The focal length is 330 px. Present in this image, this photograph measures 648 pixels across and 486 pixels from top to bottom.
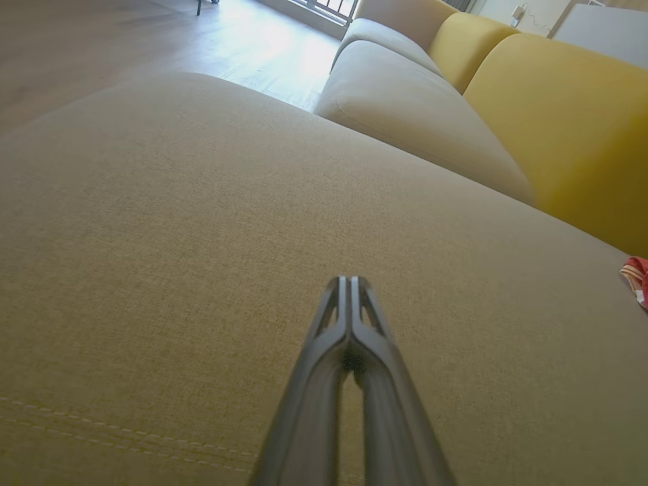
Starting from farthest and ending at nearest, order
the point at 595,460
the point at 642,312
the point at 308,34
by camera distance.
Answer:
the point at 308,34
the point at 642,312
the point at 595,460

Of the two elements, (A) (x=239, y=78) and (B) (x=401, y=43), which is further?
(B) (x=401, y=43)

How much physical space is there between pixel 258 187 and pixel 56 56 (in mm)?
1338

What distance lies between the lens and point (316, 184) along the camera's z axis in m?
0.327

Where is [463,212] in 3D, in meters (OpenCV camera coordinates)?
(0.169, -0.037, 0.390)

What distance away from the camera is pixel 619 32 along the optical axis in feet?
3.809

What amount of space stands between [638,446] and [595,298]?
16.8cm

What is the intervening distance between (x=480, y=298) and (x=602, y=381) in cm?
13.3

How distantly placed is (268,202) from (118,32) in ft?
5.658

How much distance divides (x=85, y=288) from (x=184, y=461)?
10.9cm

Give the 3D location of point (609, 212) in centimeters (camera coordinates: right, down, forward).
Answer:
(65.7, -7.1, 70.1)

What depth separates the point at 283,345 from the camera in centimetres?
20.4

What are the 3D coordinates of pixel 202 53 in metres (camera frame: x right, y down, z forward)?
(-0.584, -0.918, 1.658)

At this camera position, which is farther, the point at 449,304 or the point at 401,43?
the point at 401,43

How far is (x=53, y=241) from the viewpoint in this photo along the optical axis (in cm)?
20.2

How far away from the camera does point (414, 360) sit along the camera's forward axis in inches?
8.83

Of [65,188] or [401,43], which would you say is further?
[401,43]

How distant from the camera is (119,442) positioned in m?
0.160

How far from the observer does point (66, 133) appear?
0.282 meters

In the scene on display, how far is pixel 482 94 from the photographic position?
1381mm

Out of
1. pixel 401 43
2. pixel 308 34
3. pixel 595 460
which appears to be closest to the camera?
pixel 595 460

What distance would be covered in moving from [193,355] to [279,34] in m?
2.945

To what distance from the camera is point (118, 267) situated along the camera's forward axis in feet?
0.666
